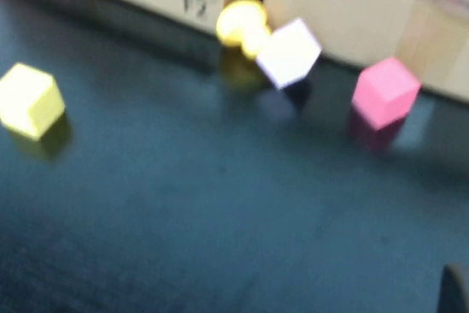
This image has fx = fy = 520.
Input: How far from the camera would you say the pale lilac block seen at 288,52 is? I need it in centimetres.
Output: Its depth is about 46 cm.
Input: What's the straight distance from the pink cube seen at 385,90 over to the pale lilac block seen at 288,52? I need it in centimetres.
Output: About 10 cm.
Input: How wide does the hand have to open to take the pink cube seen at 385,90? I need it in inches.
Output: 2 in
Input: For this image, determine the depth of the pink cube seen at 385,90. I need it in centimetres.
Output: Estimated at 43 cm.
